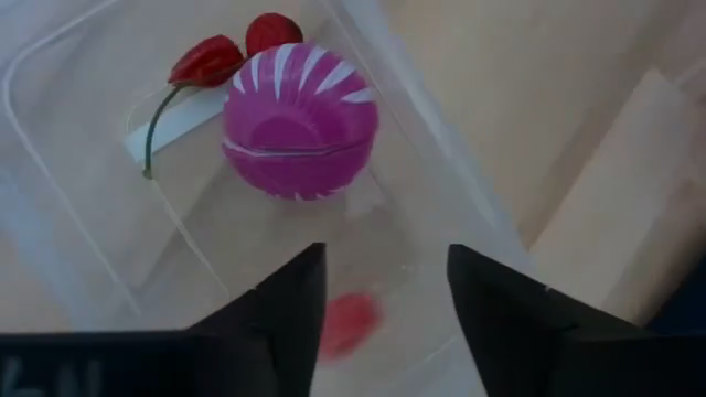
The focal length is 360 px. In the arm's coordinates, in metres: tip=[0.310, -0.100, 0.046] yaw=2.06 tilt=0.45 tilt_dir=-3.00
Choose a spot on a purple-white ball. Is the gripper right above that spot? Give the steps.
Purple-white ball: pixel (300, 109)
Where the gripper would land: (360, 252)
Gap right in the image ~ -0.027 m
Gap up in the image ~ 0.047 m
Image right, in the arm's axes = (cos(yaw), sin(yaw)) = (cos(2.06), sin(2.06)) = (-0.470, 0.883)
Image up, in the arm's axes = (-sin(yaw), cos(yaw)) = (-0.883, -0.470)
Move = gap right * image right + gap up * image up = -0.027 * (-0.470, 0.883) + 0.047 * (-0.883, -0.470) = (-0.029, -0.046) m
Goal = tip + move = (0.310, -0.100) + (-0.029, -0.046) = (0.281, -0.146) m
Distance to move = sqrt((-0.029)**2 + (-0.046)**2) = 0.054 m
Lined up (within 0.02 m)? 0.054 >= 0.02, so no
